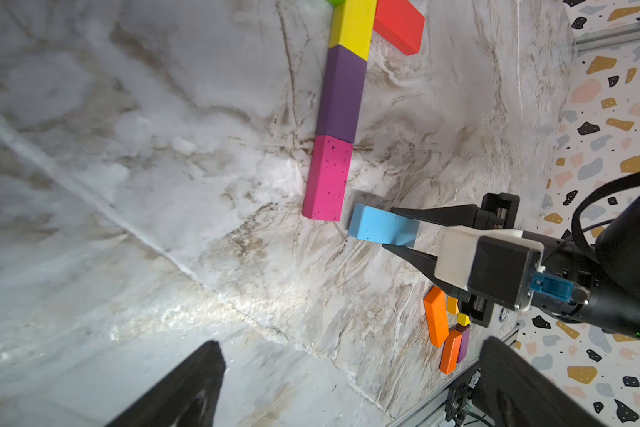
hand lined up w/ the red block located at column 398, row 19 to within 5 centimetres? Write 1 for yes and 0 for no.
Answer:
0
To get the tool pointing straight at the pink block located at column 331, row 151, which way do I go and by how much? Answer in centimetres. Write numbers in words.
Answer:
one centimetre left, three centimetres up
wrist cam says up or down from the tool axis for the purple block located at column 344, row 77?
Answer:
up
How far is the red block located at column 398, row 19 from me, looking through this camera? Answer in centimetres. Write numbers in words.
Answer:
twenty-two centimetres
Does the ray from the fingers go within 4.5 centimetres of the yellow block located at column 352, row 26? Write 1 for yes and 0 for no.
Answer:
0
